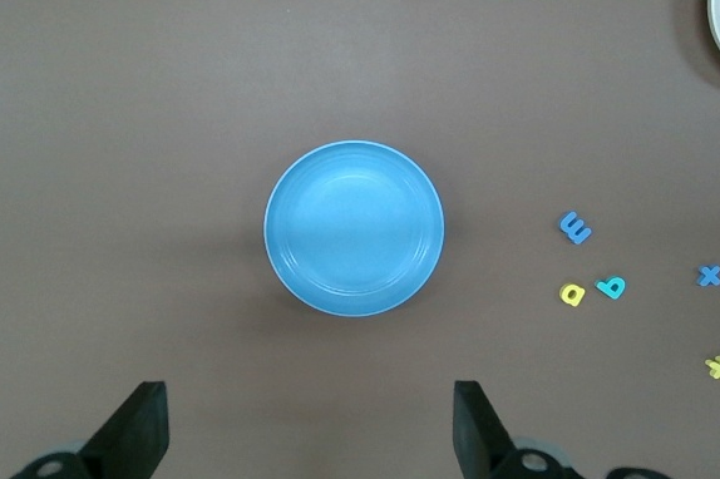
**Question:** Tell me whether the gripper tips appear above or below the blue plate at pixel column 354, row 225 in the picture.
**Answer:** The gripper tips appear below the blue plate at pixel column 354, row 225 in the picture.

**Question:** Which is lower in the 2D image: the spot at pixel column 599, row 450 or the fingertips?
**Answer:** In the 2D image, the spot at pixel column 599, row 450 appears lower than the fingertips.

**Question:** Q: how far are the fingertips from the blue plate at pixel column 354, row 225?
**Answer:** About 392mm straight-line.

